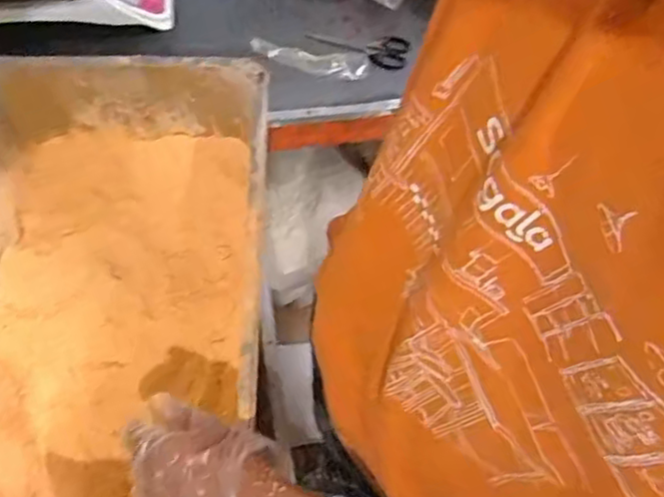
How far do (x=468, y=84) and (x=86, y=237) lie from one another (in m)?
0.604

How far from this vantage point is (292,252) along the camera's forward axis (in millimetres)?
1251

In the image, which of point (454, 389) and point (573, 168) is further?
point (454, 389)

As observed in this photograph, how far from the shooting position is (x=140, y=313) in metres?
0.749

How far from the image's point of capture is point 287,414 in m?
1.482

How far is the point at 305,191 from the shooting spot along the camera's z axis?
1307 millimetres

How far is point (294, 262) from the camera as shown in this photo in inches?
48.92

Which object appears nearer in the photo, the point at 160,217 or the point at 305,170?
the point at 160,217

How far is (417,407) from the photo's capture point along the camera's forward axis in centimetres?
43.3

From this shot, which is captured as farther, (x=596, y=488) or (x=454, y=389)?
(x=454, y=389)

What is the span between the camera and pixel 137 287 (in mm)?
768

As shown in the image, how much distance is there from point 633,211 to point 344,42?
803mm

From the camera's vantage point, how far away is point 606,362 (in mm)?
288

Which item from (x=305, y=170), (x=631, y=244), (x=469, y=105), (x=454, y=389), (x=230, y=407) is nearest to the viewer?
(x=631, y=244)

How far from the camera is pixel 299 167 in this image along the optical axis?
1.318 m

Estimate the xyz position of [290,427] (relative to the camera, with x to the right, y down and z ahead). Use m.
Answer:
(-0.095, 0.404, 1.476)

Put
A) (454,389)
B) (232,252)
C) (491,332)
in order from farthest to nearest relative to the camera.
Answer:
(232,252), (454,389), (491,332)

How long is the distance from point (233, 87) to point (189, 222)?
6.73 inches

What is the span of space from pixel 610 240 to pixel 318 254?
994 millimetres

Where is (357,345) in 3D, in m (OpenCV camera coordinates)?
(0.019, 0.075, 0.509)

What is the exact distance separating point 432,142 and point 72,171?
621mm

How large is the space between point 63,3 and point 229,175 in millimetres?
329

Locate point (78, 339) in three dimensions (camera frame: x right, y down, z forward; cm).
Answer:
(-28.4, 10.2, 72.3)
